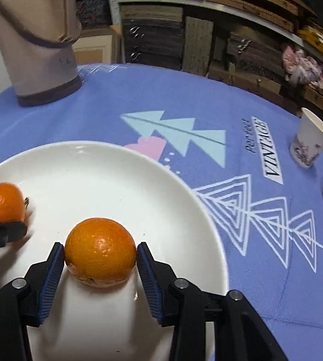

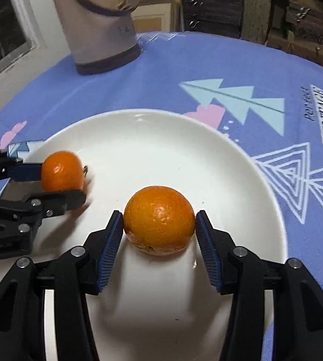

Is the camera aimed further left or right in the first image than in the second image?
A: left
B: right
B

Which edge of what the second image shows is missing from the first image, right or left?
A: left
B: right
A

